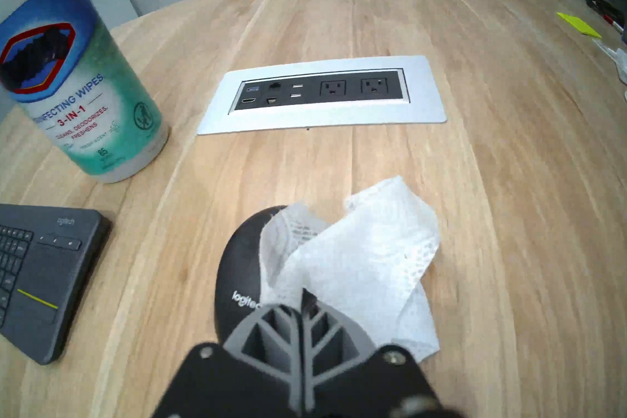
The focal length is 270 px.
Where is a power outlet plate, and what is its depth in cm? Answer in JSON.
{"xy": [409, 97], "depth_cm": 25.2}
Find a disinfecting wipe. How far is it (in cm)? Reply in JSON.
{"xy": [119, 120], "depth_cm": 22.2}
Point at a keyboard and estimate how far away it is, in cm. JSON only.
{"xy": [33, 245], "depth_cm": 21.9}
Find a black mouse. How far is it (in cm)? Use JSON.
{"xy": [237, 291], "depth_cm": 14.1}
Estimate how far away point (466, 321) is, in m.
0.147
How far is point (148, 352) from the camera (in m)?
0.170
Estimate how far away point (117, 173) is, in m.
0.252
